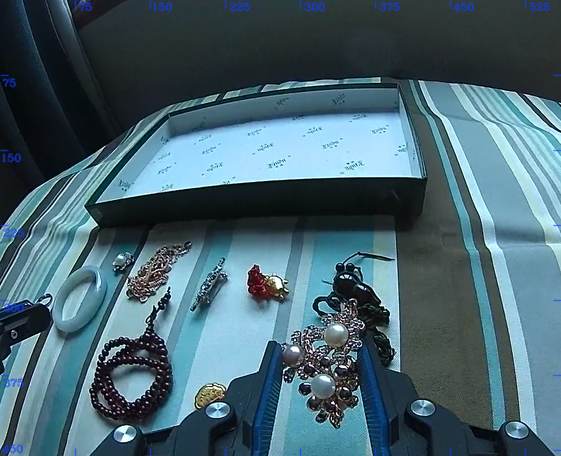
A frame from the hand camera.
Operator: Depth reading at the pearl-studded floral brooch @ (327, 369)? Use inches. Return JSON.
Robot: {"estimate_in": 4.3}
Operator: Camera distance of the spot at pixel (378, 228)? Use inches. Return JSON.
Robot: {"estimate_in": 8.7}
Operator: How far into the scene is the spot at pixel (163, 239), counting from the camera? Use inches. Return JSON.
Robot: {"estimate_in": 10.7}
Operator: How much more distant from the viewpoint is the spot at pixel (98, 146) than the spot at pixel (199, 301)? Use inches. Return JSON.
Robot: {"estimate_in": 26.8}
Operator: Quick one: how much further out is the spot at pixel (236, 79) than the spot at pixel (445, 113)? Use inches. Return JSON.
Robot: {"estimate_in": 16.8}
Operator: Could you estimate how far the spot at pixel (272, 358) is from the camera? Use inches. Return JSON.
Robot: {"estimate_in": 4.1}
